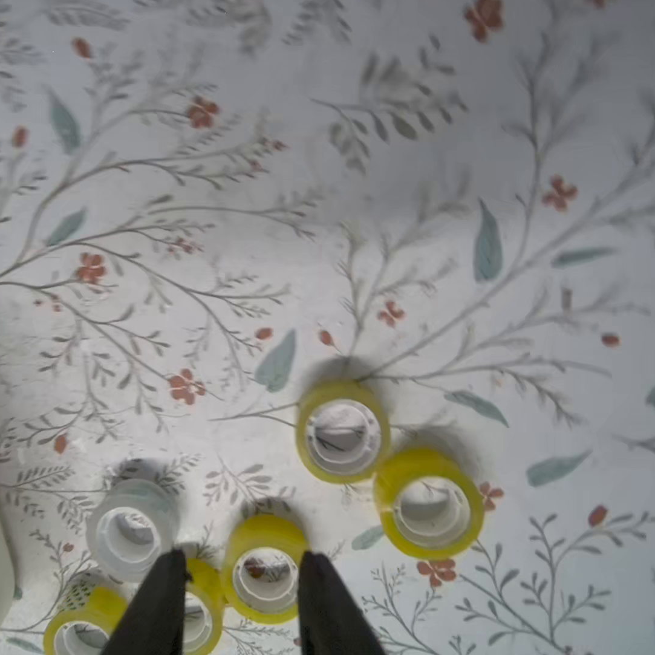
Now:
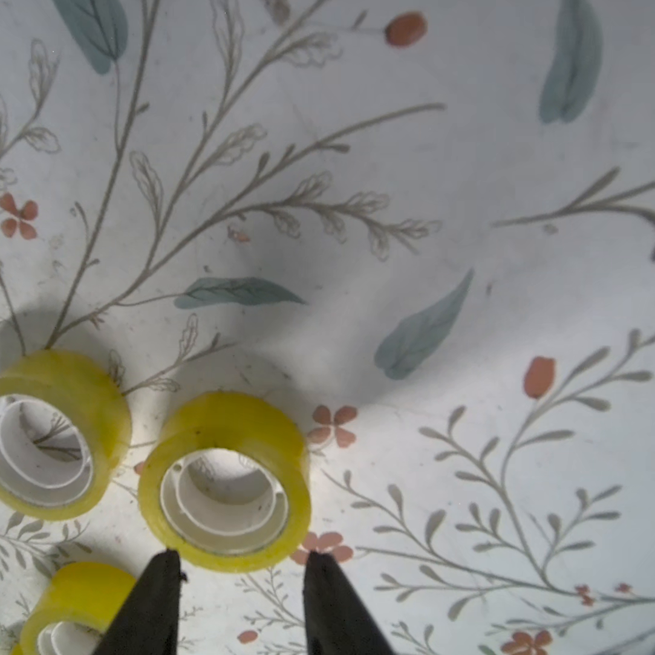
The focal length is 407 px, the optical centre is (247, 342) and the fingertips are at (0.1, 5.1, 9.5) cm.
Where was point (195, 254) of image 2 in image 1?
[469, 377]
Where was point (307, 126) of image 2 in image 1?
[552, 352]
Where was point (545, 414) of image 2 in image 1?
[592, 536]
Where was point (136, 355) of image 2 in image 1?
[404, 410]
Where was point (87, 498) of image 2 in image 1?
[354, 476]
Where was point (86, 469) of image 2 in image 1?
[361, 459]
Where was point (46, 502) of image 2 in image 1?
[325, 468]
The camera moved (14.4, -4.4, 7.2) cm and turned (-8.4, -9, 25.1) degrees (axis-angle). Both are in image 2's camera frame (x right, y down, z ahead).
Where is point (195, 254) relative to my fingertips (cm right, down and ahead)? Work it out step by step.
Same point in image 1: (469, 377)
Lens distortion: small
With the camera's turn undone = (469, 377) rotated by (8.4, 9, -25.1) degrees = (543, 195)
Parallax in x = 543 - 195 = 348 px
Pixels from centre = 543 - 247 = 296 px
Depth = (focal length · move right - pixels from centre · move ahead) / parallax = (407 · 14.4 - 296 · 7.2) / 348 = (5860.8 - 2131.2) / 348 = 3729.6 / 348 = 10.7 cm
Right of the camera ≈ -1.4 cm
Down from the camera ≈ -2.1 cm
From the fingertips = (right, down, depth) - fingertips = (-1.4, -2.1, 10.7) - (0.1, 5.1, 9.5) = (-1.5, -7.2, 1.2) cm
Between the fingers? no
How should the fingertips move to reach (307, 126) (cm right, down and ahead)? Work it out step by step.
Same point in image 1: (552, 352)
Lens distortion: small
With the camera's turn undone = (552, 352) rotated by (8.4, 9, -25.1) degrees = (633, 120)
Parallax in x = 633 - 307 = 326 px
Pixels from centre = 633 - 247 = 386 px
Depth = (focal length · move right - pixels from centre · move ahead) / parallax = (407 · 14.4 - 386 · 7.2) / 326 = (5860.8 - 2779.2) / 326 = 3081.6 / 326 = 9.5 cm
Right of the camera ≈ 1.4 cm
Down from the camera ≈ -4.7 cm
From the fingertips = (right, down, depth) - fingertips = (1.4, -4.7, 9.5) - (0.1, 5.1, 9.5) = (1.3, -9.8, 0.0) cm
Between the fingers? no
